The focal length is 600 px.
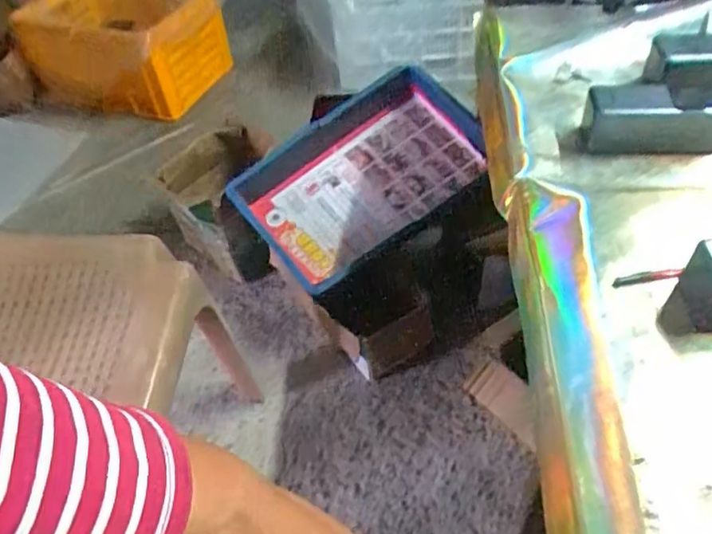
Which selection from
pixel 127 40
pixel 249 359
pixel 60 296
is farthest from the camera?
pixel 127 40

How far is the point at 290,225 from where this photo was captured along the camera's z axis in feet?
3.480

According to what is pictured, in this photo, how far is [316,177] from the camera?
1.096 m

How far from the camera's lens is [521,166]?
61.7 centimetres

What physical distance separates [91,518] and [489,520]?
814mm

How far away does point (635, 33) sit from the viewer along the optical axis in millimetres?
722

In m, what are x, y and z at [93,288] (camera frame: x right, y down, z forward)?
(-0.318, 0.027, 0.731)

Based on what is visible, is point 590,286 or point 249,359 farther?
point 249,359

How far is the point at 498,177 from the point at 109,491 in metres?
0.539

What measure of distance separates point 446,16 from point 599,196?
1.047 m

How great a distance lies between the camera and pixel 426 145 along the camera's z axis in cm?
108.2

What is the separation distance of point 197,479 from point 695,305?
14.33 inches

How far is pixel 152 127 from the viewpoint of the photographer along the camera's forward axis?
1500mm

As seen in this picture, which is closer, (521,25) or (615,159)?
(615,159)

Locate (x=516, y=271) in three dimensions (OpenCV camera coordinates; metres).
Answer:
(0.151, 0.004, 0.567)

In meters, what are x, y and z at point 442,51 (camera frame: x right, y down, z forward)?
(0.219, -0.544, 1.519)

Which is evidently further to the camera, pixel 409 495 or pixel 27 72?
pixel 27 72

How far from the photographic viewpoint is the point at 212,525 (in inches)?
8.89

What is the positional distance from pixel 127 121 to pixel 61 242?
2.908 feet

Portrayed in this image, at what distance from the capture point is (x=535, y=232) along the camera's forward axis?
544mm

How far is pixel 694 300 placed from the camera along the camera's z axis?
1.413 ft

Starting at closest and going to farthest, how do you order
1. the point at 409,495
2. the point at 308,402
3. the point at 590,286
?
the point at 590,286 < the point at 409,495 < the point at 308,402

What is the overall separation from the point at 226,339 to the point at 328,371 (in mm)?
278
